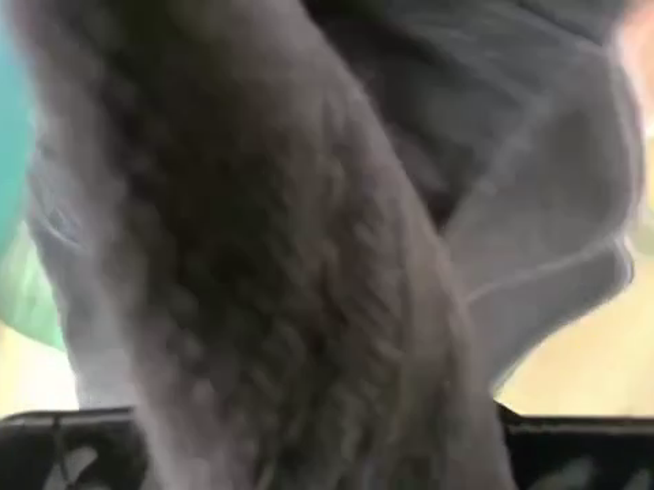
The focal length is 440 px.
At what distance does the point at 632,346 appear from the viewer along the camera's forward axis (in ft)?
0.769

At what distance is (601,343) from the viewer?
0.232 metres

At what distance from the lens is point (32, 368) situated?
195 mm

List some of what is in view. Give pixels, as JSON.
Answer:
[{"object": "grey fabric", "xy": [271, 245]}]

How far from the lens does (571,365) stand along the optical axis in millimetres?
233

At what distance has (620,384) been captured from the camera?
240mm

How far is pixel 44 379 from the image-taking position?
19.6 centimetres

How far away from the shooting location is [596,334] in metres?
0.230
